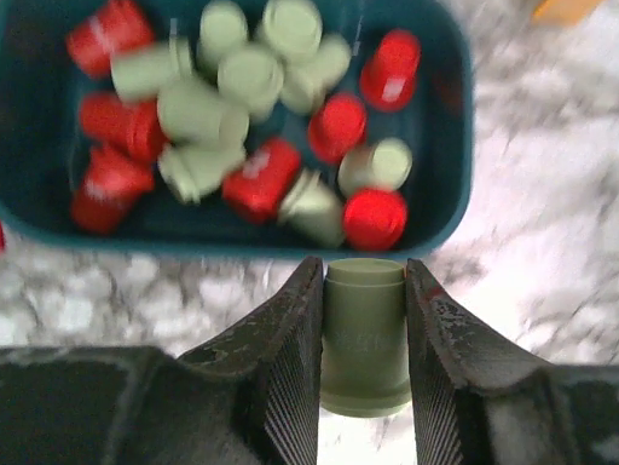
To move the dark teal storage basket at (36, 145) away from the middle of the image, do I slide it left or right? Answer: left
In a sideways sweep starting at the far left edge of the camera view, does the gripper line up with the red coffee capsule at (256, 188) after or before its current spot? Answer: before
